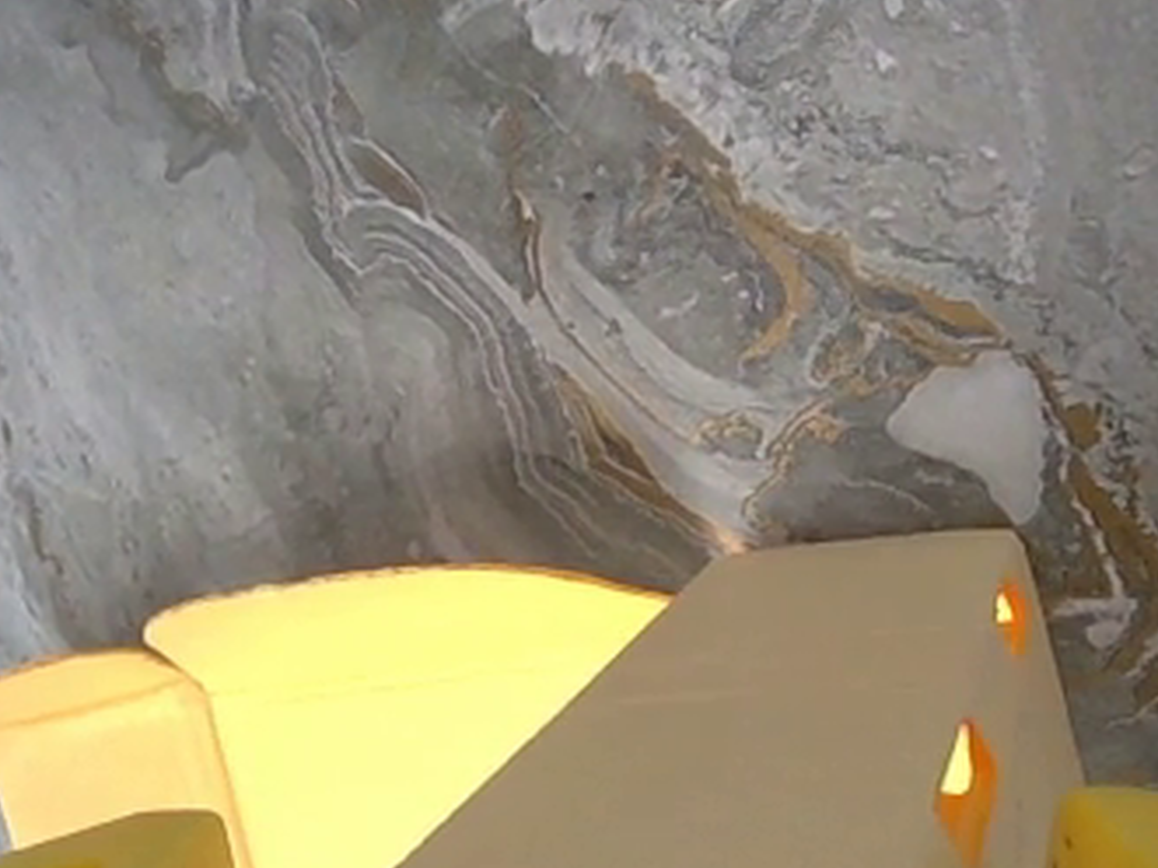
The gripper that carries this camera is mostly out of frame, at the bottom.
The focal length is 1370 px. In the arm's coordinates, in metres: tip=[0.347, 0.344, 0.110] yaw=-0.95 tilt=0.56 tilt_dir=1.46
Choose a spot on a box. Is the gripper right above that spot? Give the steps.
Box: pixel (708, 785)
Going straight down, the gripper lands at: (647, 856)
Error right in the image ~ -0.002 m
Error up in the image ~ -0.001 m
Image right, in the arm's axes = (cos(yaw), sin(yaw)) = (cos(-0.95), sin(-0.95)) = (0.582, -0.813)
Image up, in the arm's axes = (-sin(yaw), cos(yaw)) = (0.813, 0.582)
Move = error right * image right + error up * image up = -0.002 * (0.582, -0.813) + (-0.001) * (0.813, 0.582) = (-0.002, 0.001) m
Goal = tip + move = (0.347, 0.344) + (-0.002, 0.001) = (0.345, 0.345) m
Length of the move = sqrt((-0.002)**2 + 0.001**2) = 0.002 m
Lined up (within 0.02 m)? 0.002 < 0.02, so yes
